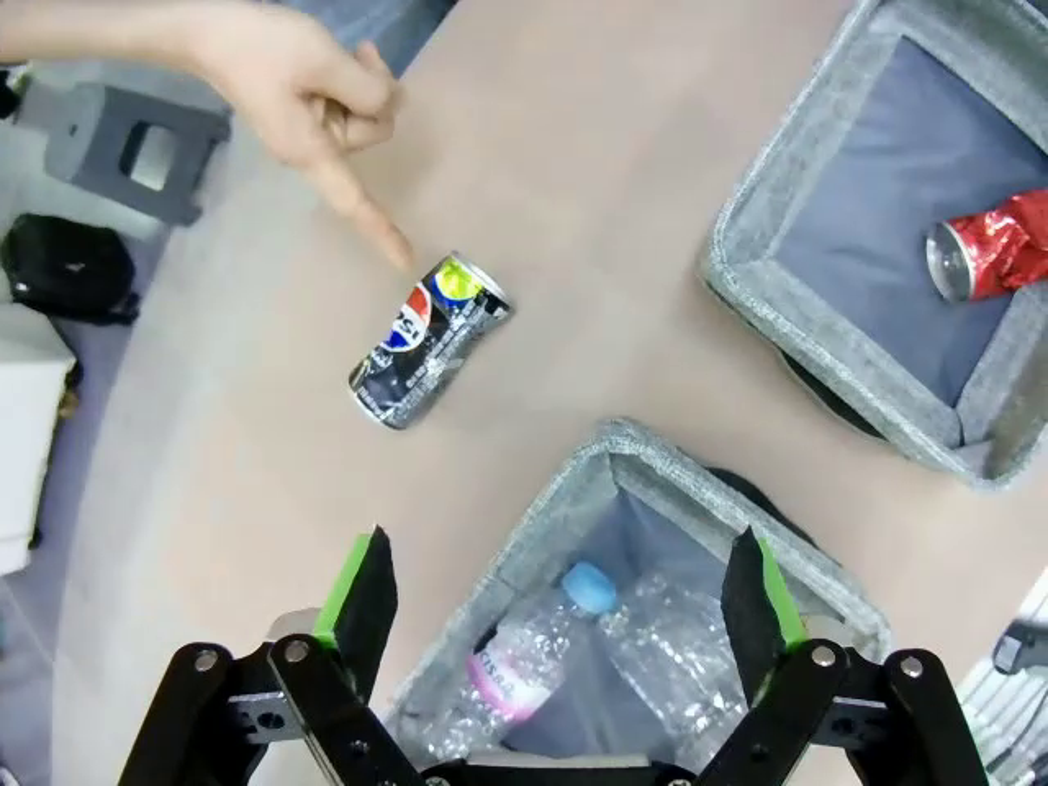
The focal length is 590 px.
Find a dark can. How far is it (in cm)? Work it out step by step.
Position in the image: (429, 339)
Edge pixels: (367, 411), (486, 273)
Size in pixels = sqrt((486 - 367)**2 + (411 - 273)**2) = 182 px
Physical size ~ 11.6 cm
Depth = focal length * physical size / size in pixels = 590 * 11.6 / 182 = 37.6 cm
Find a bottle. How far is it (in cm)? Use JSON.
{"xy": [529, 665], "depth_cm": 37.1}
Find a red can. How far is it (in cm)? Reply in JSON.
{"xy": [989, 246], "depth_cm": 29.5}
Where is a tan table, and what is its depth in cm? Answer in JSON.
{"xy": [213, 542], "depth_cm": 44.1}
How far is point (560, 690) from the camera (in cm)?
38.3
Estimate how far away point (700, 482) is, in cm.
31.6
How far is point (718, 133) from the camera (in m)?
0.36
